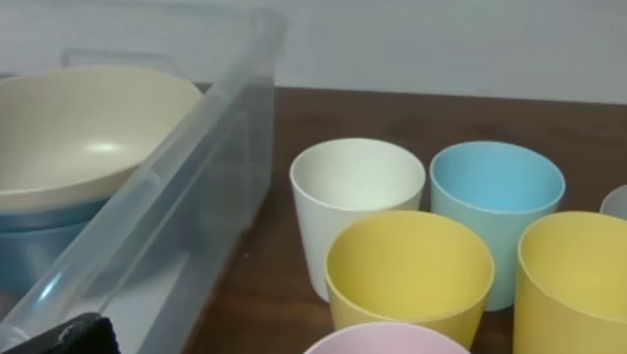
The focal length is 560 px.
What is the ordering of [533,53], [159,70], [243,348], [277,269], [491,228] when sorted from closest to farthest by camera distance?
1. [491,228]
2. [243,348]
3. [277,269]
4. [159,70]
5. [533,53]

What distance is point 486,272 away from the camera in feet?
0.81

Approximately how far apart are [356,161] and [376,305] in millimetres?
95

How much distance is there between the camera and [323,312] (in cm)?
33.8

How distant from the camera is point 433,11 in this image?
0.55 m

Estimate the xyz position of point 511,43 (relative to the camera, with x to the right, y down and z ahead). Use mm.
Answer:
(206, -139, 554)

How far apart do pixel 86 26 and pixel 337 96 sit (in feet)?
0.86

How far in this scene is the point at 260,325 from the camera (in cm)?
33.2

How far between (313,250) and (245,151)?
0.276ft

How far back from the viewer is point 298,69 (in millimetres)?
611

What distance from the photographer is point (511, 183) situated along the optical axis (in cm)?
34.1

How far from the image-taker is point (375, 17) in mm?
565

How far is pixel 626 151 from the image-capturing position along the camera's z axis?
0.48 metres

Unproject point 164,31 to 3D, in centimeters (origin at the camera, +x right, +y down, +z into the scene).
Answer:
(-10.9, -10.8, 42.2)

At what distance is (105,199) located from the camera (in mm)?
289

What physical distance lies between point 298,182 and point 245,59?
75 millimetres

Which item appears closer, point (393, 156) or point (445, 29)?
point (393, 156)

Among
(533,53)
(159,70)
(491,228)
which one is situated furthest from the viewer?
(533,53)

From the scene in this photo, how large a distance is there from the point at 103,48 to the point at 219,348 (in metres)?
0.25

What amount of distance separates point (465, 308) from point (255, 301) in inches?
6.44

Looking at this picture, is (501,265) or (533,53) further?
(533,53)

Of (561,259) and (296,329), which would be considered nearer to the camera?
(561,259)

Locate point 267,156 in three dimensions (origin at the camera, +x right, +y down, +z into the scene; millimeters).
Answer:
(-33, -16, 422)
